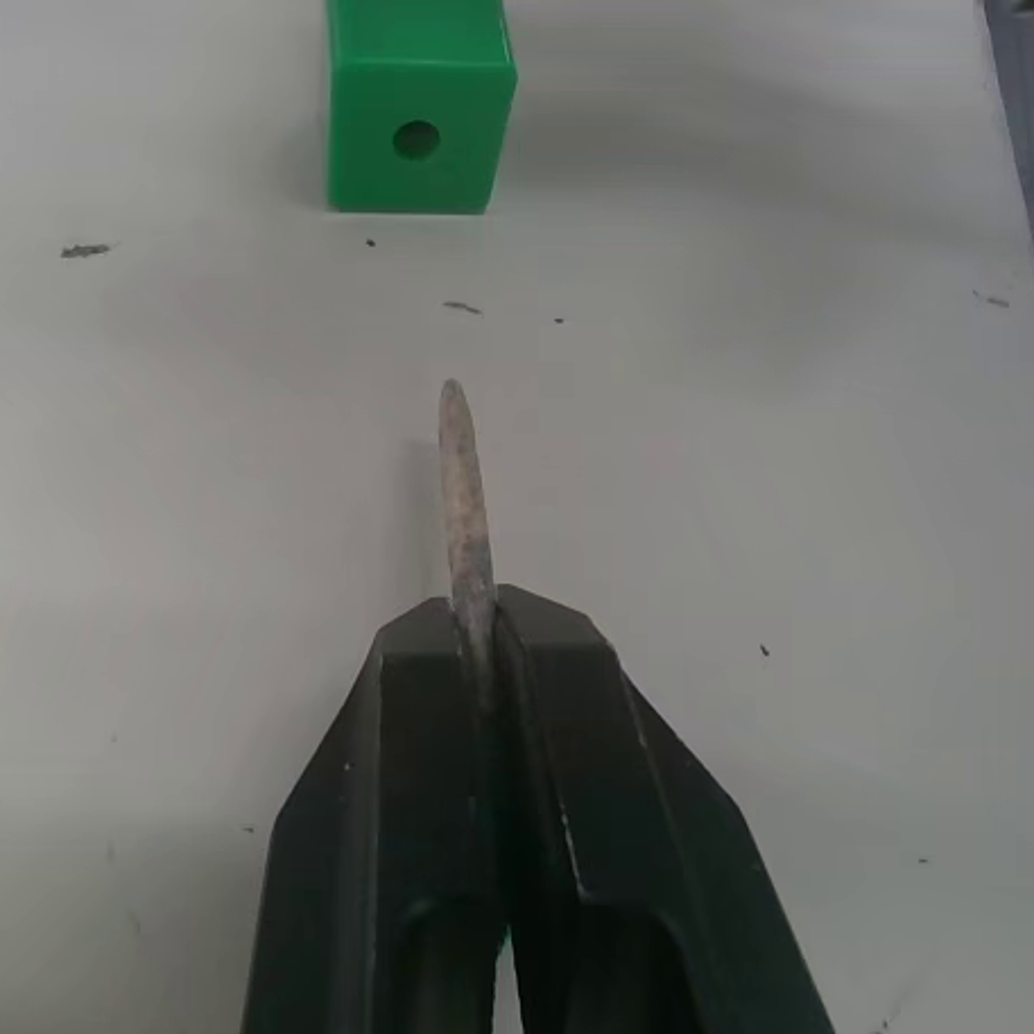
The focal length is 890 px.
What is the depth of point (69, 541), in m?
0.117
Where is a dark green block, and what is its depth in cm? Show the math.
Location: (421, 69)
Edge pixels: (331, 106), (510, 106)
Size in pixels = 510 − 331 = 179 px
True size ≈ 2.8 cm
Depth = focal length × true size / size in pixels = 890 × 2.8 / 179 = 13.9 cm
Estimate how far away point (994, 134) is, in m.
0.180
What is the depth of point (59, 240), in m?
0.143
